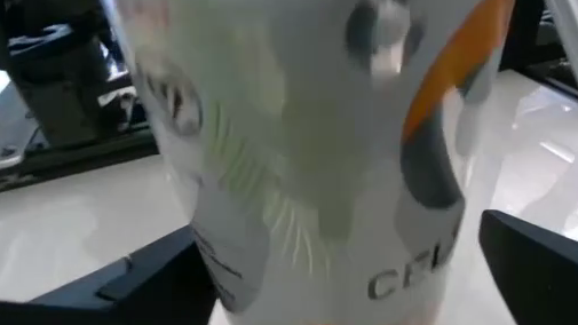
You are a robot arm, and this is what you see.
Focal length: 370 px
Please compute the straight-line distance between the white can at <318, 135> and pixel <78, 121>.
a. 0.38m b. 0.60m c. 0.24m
c
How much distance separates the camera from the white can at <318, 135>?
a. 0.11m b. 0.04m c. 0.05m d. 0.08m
c
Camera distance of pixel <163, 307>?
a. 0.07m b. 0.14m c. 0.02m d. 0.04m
a
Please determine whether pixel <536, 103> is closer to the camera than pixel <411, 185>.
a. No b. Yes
a
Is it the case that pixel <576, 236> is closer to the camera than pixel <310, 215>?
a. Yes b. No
b
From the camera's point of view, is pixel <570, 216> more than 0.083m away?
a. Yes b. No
a
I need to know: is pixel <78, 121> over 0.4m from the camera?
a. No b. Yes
a
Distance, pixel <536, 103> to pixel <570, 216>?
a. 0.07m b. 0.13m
b
